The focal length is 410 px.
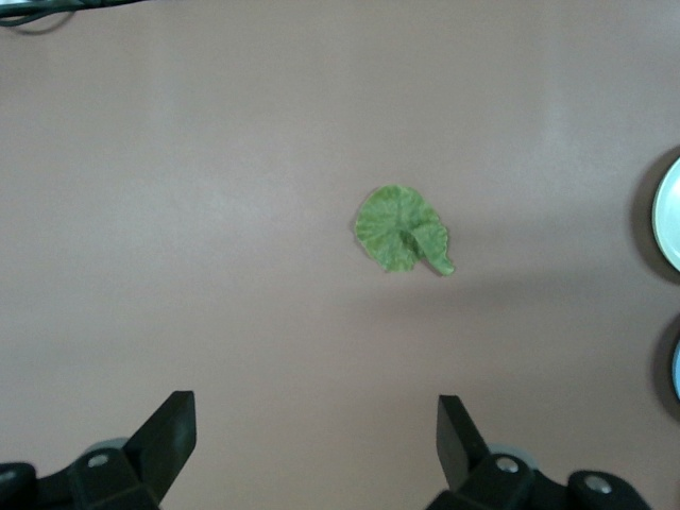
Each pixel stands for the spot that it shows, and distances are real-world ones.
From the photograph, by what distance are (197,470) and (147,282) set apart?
28.1cm

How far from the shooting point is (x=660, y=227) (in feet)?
1.747

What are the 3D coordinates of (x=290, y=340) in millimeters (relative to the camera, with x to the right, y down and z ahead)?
(-73, 112, 573)

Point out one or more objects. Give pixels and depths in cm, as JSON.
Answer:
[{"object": "lettuce", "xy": [401, 227], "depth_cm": 55.1}]

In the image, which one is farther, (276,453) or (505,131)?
(276,453)

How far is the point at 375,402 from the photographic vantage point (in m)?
0.579

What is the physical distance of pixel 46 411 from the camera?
0.586m

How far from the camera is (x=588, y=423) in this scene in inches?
22.76

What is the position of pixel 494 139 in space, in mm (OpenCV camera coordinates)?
(202, -160, 546)

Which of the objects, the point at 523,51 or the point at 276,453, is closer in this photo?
the point at 523,51

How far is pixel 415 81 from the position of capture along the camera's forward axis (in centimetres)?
54.1

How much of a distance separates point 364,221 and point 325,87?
18.4 centimetres

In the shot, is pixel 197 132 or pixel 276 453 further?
pixel 276 453

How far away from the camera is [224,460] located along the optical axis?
58.9 cm

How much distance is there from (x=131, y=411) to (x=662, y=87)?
0.849m

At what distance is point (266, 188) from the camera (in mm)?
555

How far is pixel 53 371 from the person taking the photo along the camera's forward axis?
0.581 metres

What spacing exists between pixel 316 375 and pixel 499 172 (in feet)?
1.227
